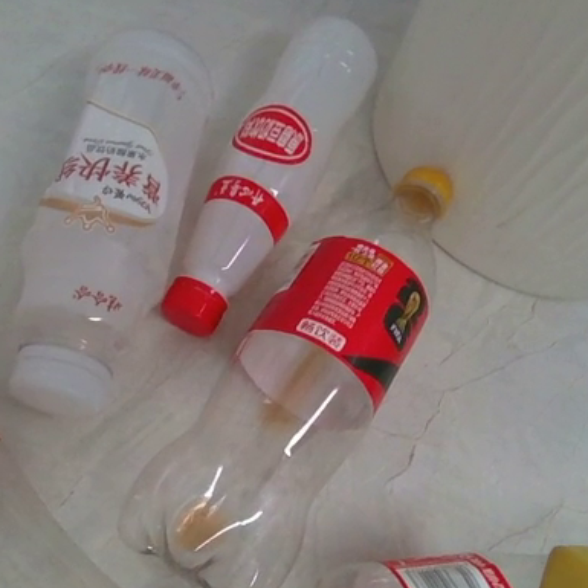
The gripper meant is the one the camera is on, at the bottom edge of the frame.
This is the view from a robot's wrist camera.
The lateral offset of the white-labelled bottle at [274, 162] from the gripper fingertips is 2.1 cm to the right.
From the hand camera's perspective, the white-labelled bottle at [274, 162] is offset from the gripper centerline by 2.7 cm up.
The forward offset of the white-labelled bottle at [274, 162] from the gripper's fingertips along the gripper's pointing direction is 25.0 cm.
